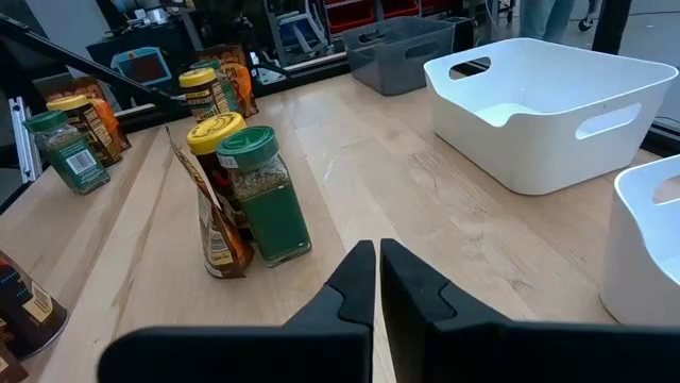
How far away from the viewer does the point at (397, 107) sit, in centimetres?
51.5 cm from the camera.

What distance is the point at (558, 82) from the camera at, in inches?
That's 14.8 in.

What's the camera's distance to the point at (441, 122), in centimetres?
That's 39.6 cm.

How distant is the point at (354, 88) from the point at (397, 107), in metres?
About 0.141 m.

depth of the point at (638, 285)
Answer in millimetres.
Around 180 mm.

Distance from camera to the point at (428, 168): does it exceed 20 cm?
yes

